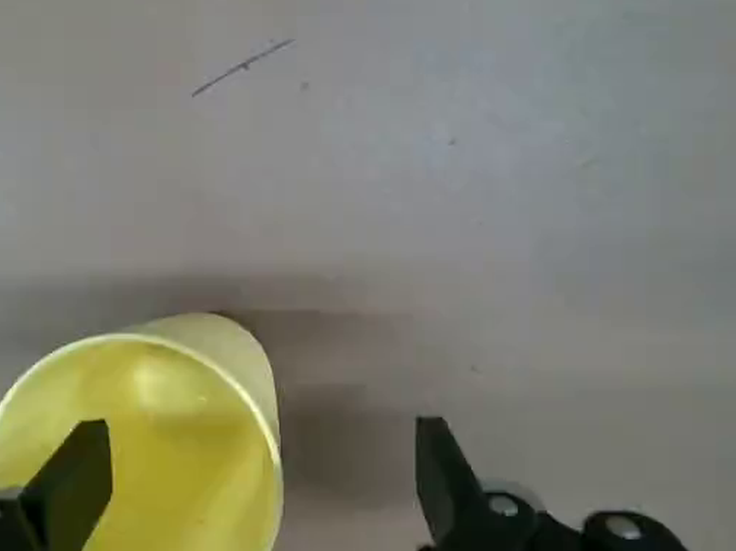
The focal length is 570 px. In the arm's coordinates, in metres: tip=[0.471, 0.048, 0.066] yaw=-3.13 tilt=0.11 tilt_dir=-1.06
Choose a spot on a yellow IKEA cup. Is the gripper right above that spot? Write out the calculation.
Yellow IKEA cup: at (182, 385)
Spot straight below the gripper: (267, 425)
Offset right in the picture: about -0.039 m
Offset up in the picture: about -0.006 m (measured parallel to the ground, though from here the point appears above the landing spot)
Picture right, in the arm's axes = (cos(yaw), sin(yaw)) = (cos(-3.13), sin(-3.13)) = (-1.000, -0.012)
Picture up, in the arm's axes = (-sin(yaw), cos(yaw)) = (0.012, -1.000)
Move = offset right * picture right + offset up * picture up = -0.039 * (-1.000, -0.012) + (-0.006) * (0.012, -1.000) = (0.039, 0.006) m
Goal = tip + move = (0.471, 0.048) + (0.039, 0.006) = (0.510, 0.054) m
Distance to move = sqrt(0.039^2 + 0.006^2) = 0.039 m
Lined up (within 0.02 m)? 0.039 >= 0.02, so no
